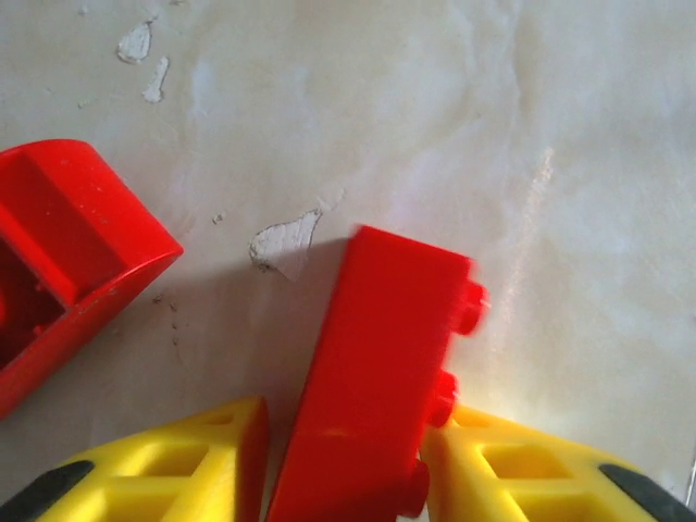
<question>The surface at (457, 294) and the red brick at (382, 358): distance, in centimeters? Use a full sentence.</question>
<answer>The segment joining the surface at (457, 294) and the red brick at (382, 358) has a length of 1.6 centimeters.</answer>
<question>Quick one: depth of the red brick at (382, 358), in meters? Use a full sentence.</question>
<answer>In camera coordinates, the red brick at (382, 358) has a depth of 0.068 meters.</answer>
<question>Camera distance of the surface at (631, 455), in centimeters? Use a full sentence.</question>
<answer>From where the picture was taken, the surface at (631, 455) is about 9.6 centimeters away.</answer>
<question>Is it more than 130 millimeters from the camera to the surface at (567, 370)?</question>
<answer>No</answer>
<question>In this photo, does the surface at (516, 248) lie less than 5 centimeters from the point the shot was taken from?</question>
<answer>No</answer>
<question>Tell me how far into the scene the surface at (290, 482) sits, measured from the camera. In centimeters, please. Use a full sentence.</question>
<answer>Relative to the camera, the surface at (290, 482) sits at a depth of 6.6 centimeters.</answer>
